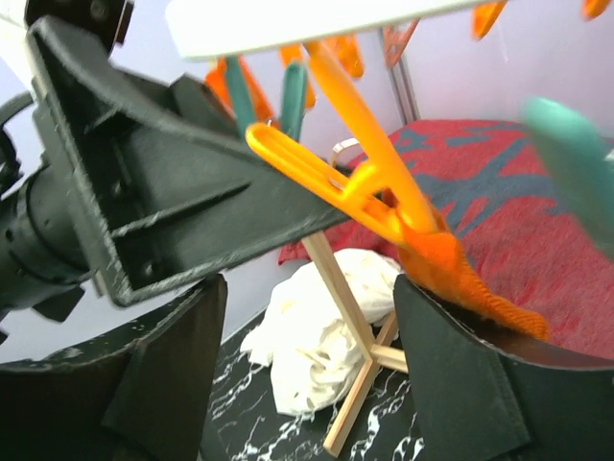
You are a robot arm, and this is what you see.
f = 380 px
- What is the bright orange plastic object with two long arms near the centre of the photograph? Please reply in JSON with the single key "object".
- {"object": "clothes peg"}
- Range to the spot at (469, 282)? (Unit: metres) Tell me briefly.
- The depth of the spot at (469, 282) is 0.107 m.
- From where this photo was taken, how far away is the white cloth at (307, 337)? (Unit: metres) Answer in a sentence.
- From where the picture was taken, the white cloth at (307, 337) is about 0.533 m away.
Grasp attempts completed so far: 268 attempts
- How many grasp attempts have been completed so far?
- A total of 268 grasp attempts have been completed so far.
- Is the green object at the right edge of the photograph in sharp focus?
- No, the green object at the right edge is blurred.
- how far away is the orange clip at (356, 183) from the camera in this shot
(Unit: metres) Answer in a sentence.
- The camera sees the orange clip at (356, 183) at a depth of 0.109 m.
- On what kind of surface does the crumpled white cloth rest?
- The crumpled white cloth rests on a black surface with white marbled veining.
